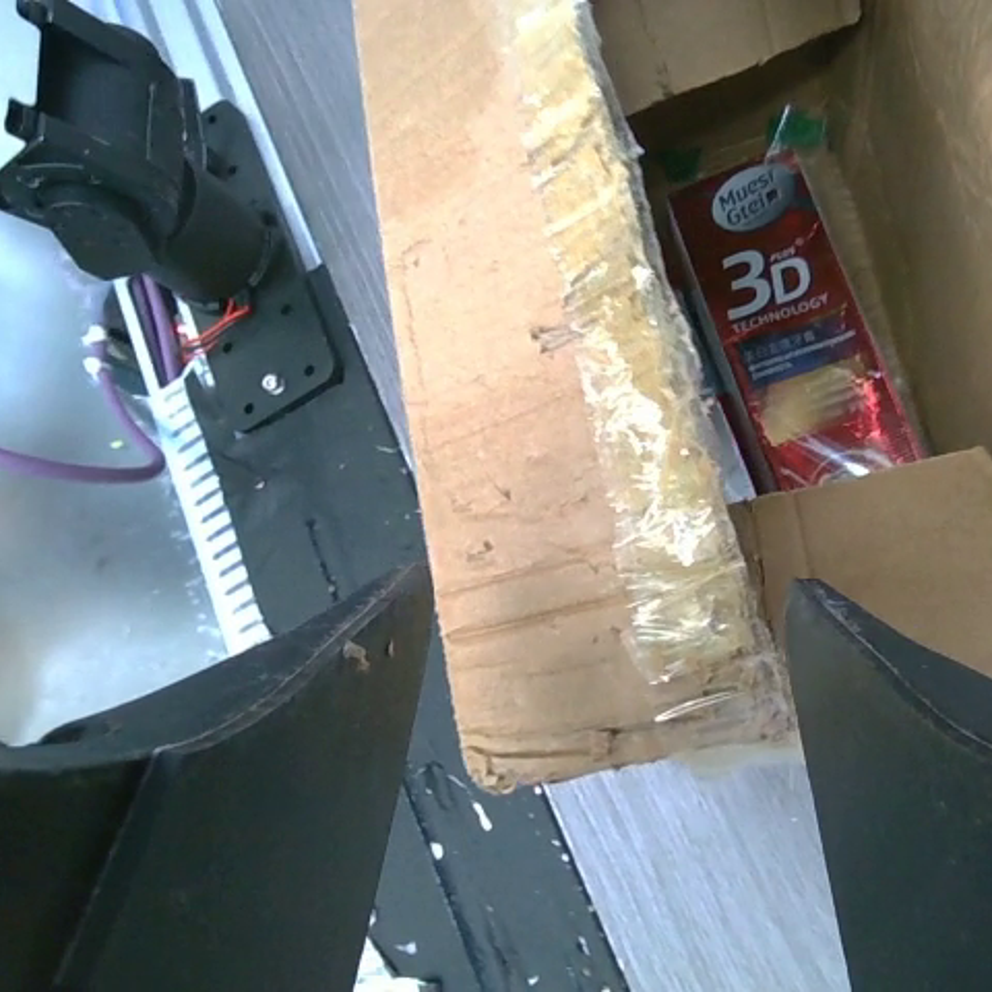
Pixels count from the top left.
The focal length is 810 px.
- how far in front of the tool tip is the red foil pack, along the approach
Round it. Say it as you would aloud.
- Seventeen centimetres
- Identify whether the red foil pack is left or right of the gripper in the image.
- Right
